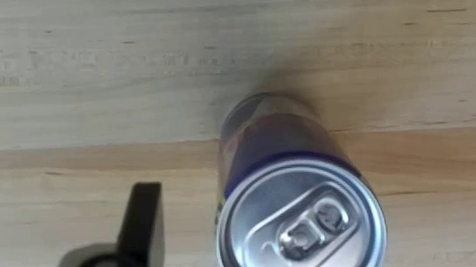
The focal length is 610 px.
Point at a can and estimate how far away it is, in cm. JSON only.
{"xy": [301, 220], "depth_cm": 18.5}
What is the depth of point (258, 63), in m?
0.308
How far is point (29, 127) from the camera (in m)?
0.318
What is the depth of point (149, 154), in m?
0.320
